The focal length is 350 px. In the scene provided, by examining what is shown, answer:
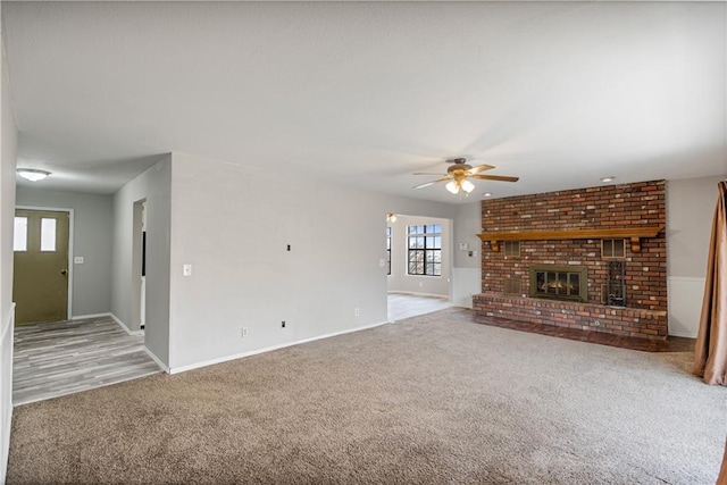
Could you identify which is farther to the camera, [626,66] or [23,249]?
[23,249]

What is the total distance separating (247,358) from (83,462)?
210cm

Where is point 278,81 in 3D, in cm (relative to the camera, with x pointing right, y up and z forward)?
(-53, 101, 217)

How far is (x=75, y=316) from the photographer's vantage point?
642cm

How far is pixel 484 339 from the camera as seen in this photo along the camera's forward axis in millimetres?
5230

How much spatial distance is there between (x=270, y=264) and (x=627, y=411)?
13.3ft

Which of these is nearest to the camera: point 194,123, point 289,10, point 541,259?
point 289,10

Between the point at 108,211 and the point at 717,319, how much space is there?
30.6 feet

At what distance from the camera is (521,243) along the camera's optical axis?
7.11 meters

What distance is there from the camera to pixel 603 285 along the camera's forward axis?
6.02m

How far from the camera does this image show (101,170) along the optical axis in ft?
15.3

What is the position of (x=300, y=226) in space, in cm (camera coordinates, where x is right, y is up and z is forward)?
(-92, 23, 506)

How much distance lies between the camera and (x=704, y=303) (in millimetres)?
3777

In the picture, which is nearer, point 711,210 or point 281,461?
point 281,461

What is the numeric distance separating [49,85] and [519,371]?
4765mm

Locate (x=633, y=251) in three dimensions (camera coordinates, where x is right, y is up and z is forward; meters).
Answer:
(4.44, -0.15, 5.70)

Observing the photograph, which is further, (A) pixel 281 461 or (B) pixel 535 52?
(A) pixel 281 461

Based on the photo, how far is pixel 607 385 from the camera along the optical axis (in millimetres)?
3471

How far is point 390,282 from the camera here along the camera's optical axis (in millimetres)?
10984

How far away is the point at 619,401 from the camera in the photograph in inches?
122

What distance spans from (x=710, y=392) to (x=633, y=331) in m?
2.32

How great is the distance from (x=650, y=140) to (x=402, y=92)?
9.02ft

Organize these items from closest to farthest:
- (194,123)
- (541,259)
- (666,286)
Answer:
(194,123)
(666,286)
(541,259)
